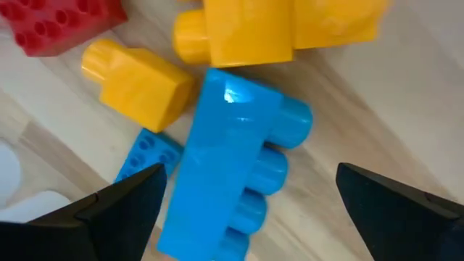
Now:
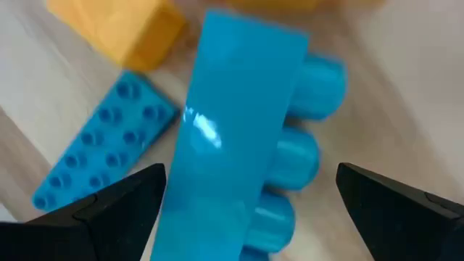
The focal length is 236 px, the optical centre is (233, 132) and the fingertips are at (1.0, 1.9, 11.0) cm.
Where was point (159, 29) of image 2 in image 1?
[177, 96]
